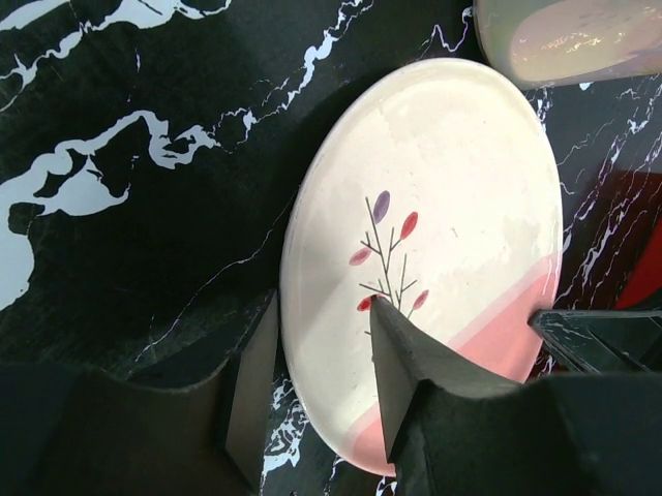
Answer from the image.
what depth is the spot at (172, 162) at 13.4 cm
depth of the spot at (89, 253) 12.5 cm
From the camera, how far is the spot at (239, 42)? 14.0 cm
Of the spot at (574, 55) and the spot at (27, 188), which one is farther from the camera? The spot at (574, 55)
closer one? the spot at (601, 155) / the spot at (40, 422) The spot at (40, 422)
